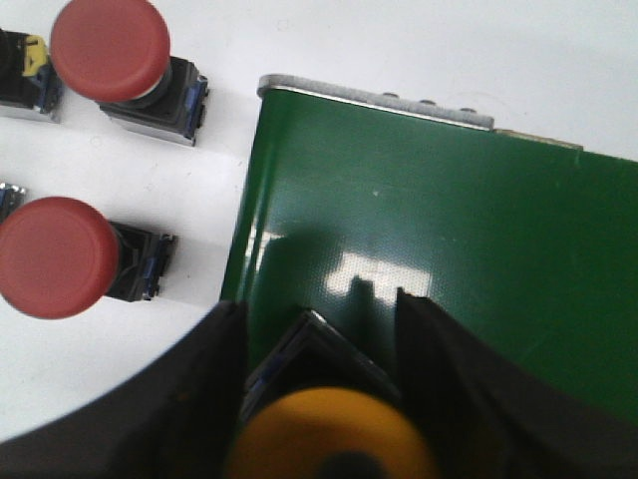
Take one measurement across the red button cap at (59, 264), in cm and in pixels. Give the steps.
Real span: about 3.7 cm
Edge pixels: (59, 198), (59, 317)
Apparent span = 317 - 198 = 119 px
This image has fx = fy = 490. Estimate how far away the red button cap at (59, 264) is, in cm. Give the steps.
Depth = focal length * real span / apparent span = 490 * 3.7 / 119 = 15.2 cm
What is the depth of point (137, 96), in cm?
16.3
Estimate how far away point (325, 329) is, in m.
0.15
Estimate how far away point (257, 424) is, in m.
0.10
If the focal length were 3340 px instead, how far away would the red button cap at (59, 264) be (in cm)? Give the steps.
Depth = focal length * real span / apparent span = 3340 * 3.7 / 119 = 103.8 cm
